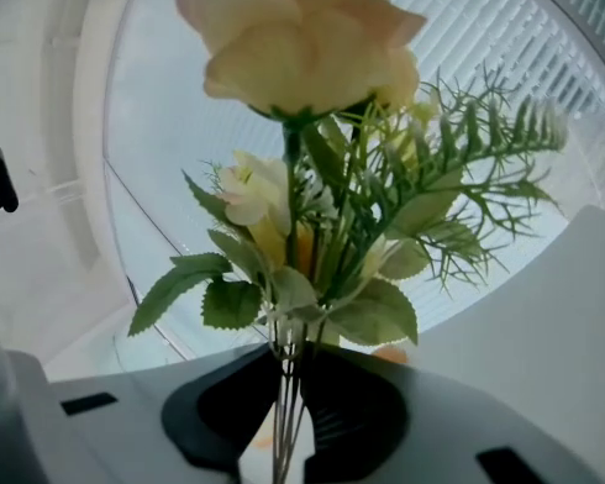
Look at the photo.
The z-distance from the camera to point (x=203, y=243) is 603 millimeters.
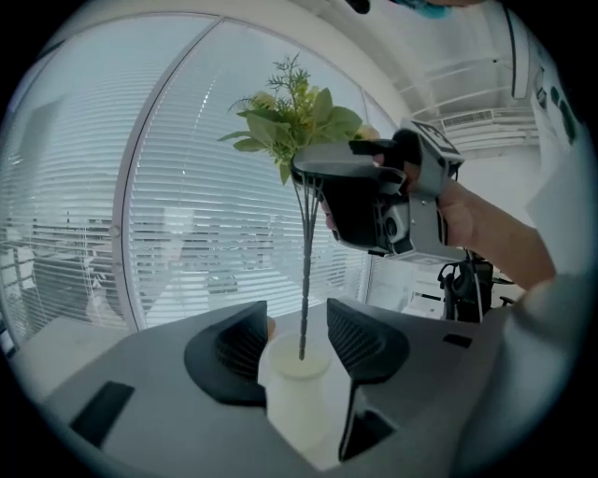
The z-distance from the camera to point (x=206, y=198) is 370 millimeters.
